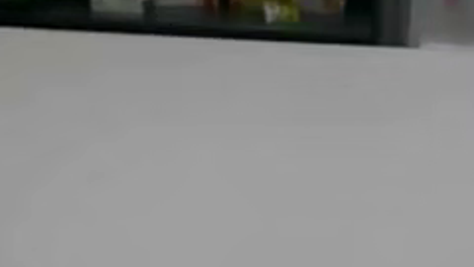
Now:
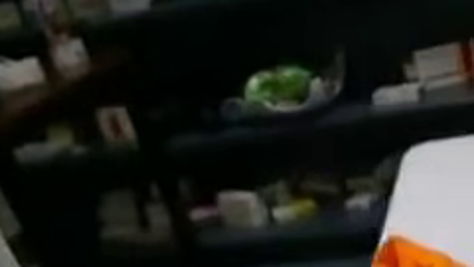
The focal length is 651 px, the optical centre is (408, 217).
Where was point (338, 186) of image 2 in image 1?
hidden
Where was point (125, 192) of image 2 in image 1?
out of view
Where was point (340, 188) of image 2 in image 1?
hidden
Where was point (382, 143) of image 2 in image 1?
hidden
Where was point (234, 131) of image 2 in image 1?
out of view
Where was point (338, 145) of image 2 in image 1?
hidden
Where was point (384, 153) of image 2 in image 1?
hidden
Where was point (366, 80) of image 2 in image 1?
out of view
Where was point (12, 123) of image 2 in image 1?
out of view
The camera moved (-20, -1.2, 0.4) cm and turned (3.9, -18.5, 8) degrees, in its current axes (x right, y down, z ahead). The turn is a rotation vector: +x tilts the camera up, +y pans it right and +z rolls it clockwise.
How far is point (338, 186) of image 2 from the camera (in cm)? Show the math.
Same point in image 1: hidden, so can't triangulate
Depth ~ 201.0 cm
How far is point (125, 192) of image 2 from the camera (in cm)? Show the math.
Same point in image 1: out of view, so can't triangulate
Depth ~ 217.5 cm
